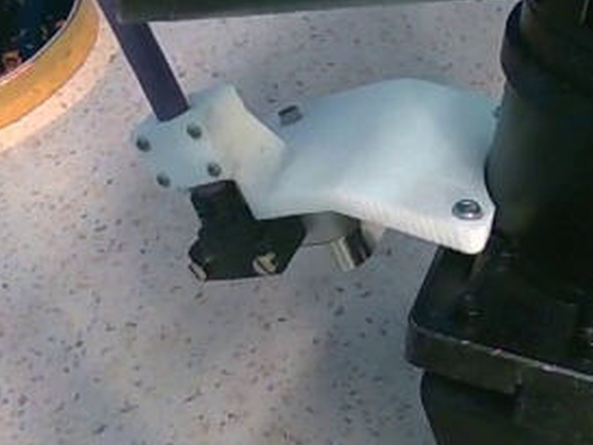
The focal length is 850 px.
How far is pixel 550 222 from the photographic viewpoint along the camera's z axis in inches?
6.17

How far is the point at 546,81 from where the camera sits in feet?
0.471

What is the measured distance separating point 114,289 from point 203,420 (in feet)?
0.244

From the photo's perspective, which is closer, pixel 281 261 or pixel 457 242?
pixel 457 242

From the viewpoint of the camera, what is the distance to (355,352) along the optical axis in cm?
28.8

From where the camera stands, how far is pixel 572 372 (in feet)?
0.472

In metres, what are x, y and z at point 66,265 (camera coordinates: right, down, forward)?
(-0.093, 0.018, 0.344)

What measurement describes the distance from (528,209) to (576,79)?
0.028 meters

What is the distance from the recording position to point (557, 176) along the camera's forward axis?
0.495ft

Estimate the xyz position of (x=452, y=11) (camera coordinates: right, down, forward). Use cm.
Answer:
(7.4, -9.8, 41.5)

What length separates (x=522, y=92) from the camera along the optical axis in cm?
15.0

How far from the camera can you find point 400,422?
26.7 cm

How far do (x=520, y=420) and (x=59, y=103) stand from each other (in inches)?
12.71

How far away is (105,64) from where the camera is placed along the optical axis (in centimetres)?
43.7

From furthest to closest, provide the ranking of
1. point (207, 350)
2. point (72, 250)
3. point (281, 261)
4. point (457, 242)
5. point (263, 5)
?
point (72, 250), point (207, 350), point (281, 261), point (457, 242), point (263, 5)

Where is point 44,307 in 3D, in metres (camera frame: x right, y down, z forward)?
(-0.098, 0.033, 0.330)

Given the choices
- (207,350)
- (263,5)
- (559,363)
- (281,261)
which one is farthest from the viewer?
(207,350)

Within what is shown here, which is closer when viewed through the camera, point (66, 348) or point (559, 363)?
point (559, 363)

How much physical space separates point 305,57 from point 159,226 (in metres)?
0.117

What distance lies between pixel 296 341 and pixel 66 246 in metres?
0.114

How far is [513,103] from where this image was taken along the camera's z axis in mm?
157

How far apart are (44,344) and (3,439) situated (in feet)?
0.135

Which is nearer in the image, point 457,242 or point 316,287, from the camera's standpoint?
point 457,242
